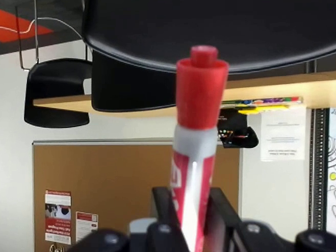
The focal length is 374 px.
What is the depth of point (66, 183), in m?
3.099
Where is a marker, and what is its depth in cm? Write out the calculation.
Position in the image: (197, 139)
Endpoints: (172, 147), (216, 153)
Size in the image = √((216 - 172)² + (153 - 147)²) = 44 px
Physical size ≈ 1.7 cm
Distance from the camera = focal length · physical size / size in the image = 374 · 1.7 / 44 = 14.4 cm
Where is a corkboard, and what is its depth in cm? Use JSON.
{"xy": [94, 179], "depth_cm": 293.9}
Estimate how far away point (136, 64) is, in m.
0.666
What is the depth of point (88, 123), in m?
2.720
